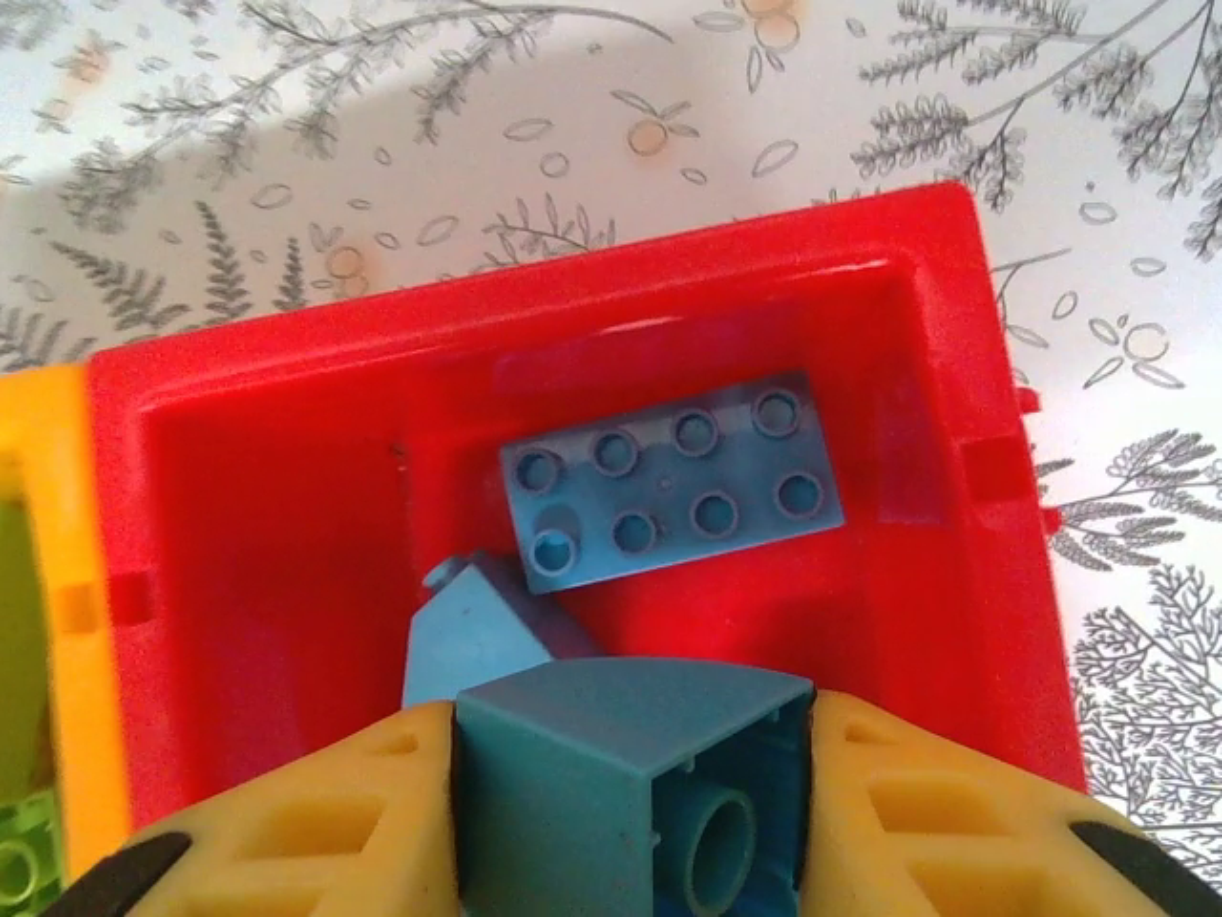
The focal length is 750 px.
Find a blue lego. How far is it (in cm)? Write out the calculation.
Position in the image: (718, 472)
Opposite edges: (514, 521), (826, 446)
Apparent size = sqrt((826 - 514)^2 + (521 - 446)^2) = 321 px
True size ≈ 6.2 cm
Depth = focal length * true size / apparent size = 750 * 6.2 / 321 = 14.5 cm
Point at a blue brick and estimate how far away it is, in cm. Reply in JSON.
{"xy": [482, 631], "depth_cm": 13.7}
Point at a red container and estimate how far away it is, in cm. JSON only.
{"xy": [294, 463], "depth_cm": 13.0}
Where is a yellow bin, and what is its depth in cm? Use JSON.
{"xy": [48, 497], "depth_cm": 10.3}
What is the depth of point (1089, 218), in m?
0.157
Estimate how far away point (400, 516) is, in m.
0.166
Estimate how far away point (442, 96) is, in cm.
18.0
